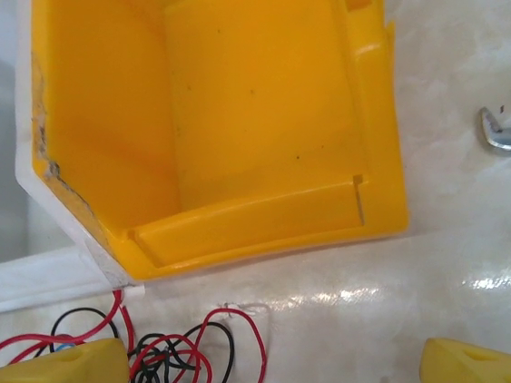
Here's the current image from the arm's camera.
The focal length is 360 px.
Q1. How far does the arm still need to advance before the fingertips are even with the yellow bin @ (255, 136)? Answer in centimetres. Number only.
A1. 11.5

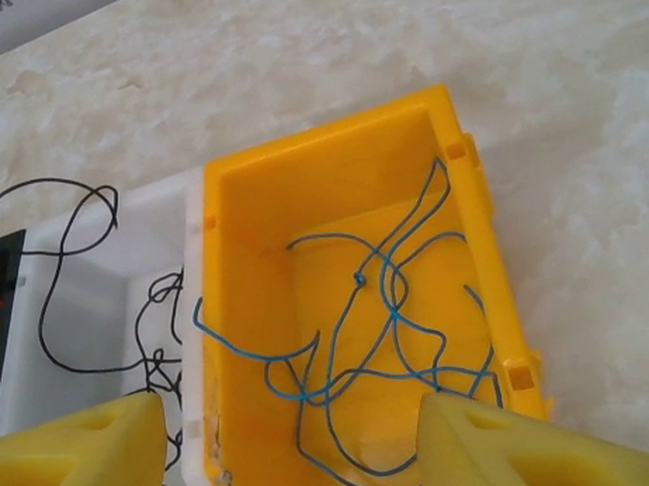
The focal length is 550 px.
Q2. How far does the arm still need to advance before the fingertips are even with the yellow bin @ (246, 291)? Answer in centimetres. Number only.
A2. 14.8

